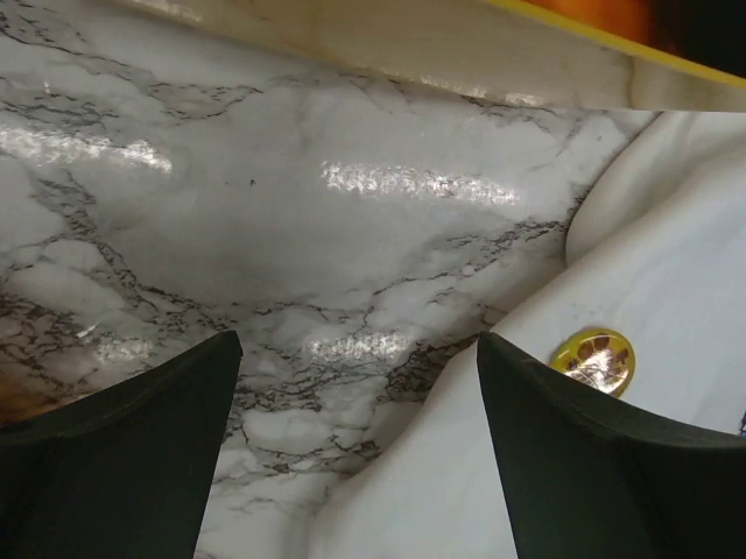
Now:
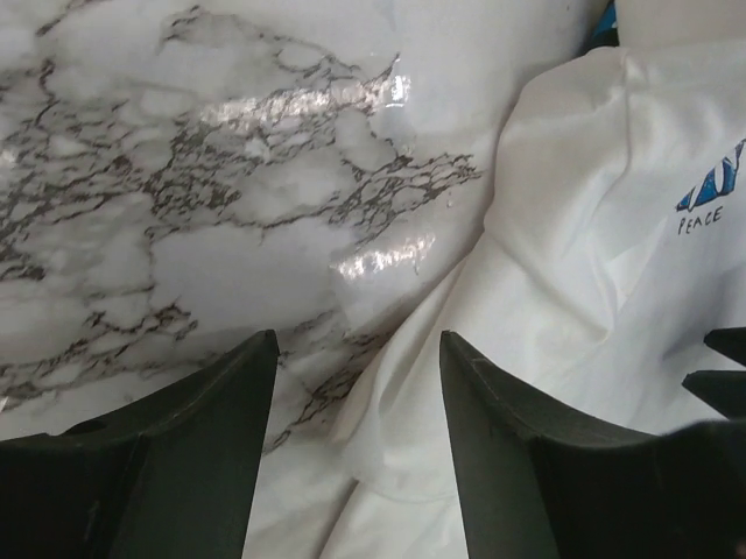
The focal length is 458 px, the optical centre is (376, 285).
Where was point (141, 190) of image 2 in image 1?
[385, 376]
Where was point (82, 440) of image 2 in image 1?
on the gripper
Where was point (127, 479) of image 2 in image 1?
on the gripper
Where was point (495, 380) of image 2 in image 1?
on the gripper
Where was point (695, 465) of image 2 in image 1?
on the gripper
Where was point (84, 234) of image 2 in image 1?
[348, 393]
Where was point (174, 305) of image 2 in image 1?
[373, 441]
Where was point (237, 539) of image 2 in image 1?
on the gripper
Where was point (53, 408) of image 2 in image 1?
[290, 482]
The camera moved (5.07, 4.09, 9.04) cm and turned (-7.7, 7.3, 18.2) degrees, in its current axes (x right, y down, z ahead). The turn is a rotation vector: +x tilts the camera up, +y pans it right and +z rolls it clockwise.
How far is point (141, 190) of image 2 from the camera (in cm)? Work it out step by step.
Match in image 1: (385, 376)
Lens distortion: small
With the camera's turn undone = (385, 376) rotated by (7.7, -7.3, -18.2) degrees = (346, 316)
Shift in x = 346 - 141 = 205 px
Pixels from centre = 346 - 376 = -30 px
Depth = (focal length · move right - pixels from centre · move ahead) / shift = (458 · 5.07 - (-30) · 9.04) / 205 = (2322.06 - (-271.2)) / 205 = 2593.26 / 205 = 12.7 cm
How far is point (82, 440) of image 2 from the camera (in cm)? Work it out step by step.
Match in image 1: it moves with the camera, so can't triangulate
Estimated depth ≈ 6.3 cm
